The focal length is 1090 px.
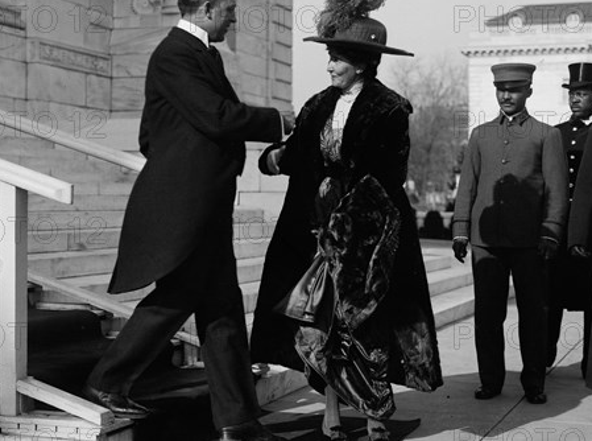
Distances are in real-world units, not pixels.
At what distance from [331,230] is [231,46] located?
10.6 meters

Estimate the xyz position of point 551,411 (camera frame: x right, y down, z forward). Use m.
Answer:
(1.49, 1.11, 6.39)

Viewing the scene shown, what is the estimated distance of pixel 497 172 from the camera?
6.82 meters

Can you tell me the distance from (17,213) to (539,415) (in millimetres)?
3266

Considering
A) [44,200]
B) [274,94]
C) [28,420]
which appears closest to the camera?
[28,420]

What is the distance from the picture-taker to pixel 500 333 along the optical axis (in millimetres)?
6757

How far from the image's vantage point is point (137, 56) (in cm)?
1203

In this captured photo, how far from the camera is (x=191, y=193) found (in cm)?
462

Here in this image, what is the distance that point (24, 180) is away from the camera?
176 inches

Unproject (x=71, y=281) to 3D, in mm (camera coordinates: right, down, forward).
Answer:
(-1381, 377, 6785)

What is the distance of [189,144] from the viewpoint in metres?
4.65

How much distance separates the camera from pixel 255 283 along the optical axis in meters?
8.49

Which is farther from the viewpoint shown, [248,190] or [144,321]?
[248,190]

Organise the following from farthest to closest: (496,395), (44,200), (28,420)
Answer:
(44,200)
(496,395)
(28,420)

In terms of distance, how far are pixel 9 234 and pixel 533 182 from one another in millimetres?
3439

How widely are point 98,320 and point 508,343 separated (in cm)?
437

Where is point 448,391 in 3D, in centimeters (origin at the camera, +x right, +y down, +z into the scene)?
(97, 109, 698)

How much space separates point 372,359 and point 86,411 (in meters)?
1.34

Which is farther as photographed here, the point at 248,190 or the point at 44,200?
the point at 248,190

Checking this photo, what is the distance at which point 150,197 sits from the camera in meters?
4.63

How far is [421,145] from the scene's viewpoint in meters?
70.7

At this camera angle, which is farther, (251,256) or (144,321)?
(251,256)

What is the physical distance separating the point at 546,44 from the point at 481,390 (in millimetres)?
74950
